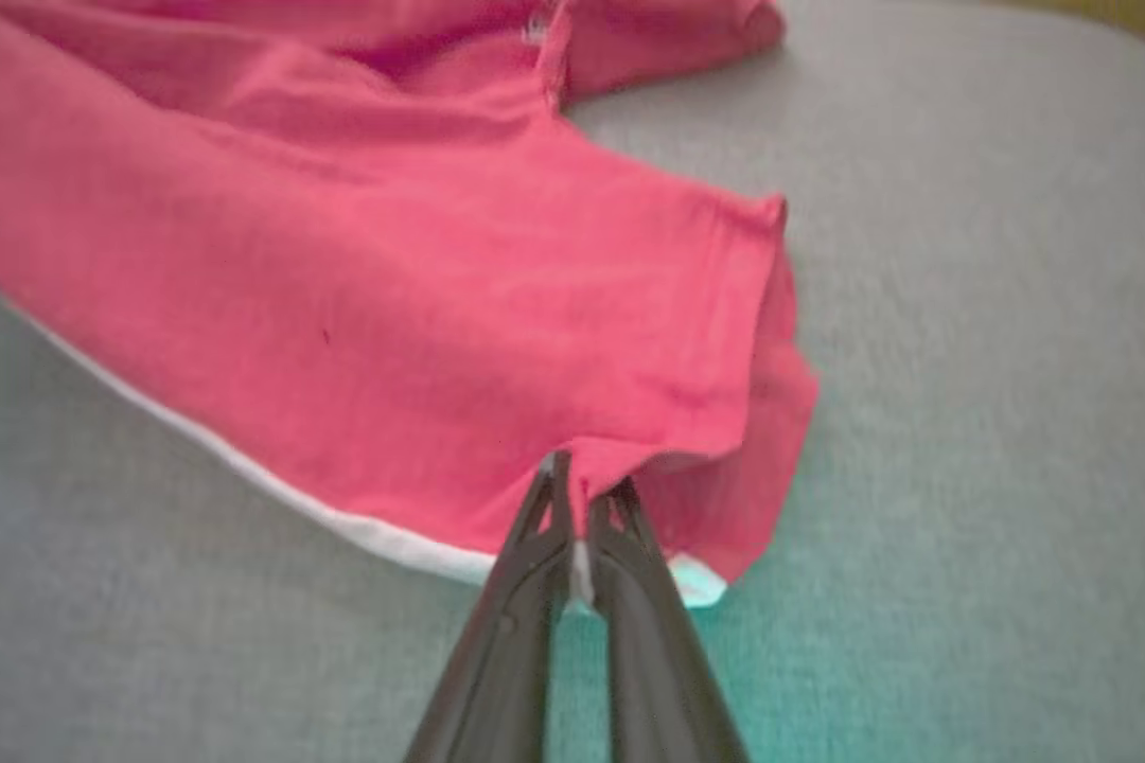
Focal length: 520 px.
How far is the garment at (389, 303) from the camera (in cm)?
14.6
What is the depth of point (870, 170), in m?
0.20
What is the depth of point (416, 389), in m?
0.14
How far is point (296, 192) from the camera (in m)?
0.14
